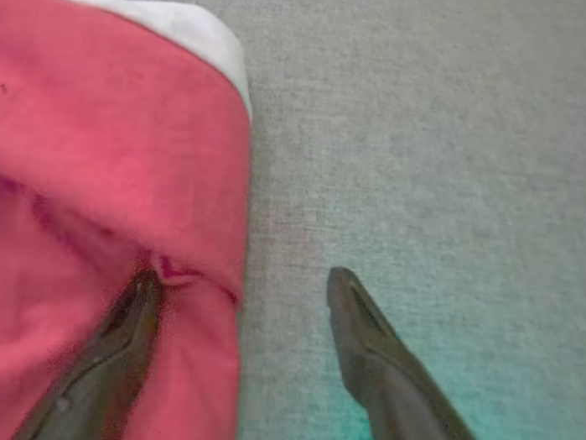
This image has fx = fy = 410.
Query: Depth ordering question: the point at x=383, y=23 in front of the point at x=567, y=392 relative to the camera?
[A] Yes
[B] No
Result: B
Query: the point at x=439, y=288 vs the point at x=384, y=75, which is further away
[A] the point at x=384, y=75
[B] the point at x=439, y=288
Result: A
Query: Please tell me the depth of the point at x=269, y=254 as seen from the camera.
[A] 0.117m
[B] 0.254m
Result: A
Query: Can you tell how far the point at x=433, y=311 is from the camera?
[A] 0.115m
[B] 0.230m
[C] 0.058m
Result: A
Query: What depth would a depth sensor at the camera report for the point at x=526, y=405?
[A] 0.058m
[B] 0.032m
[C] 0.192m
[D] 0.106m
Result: D
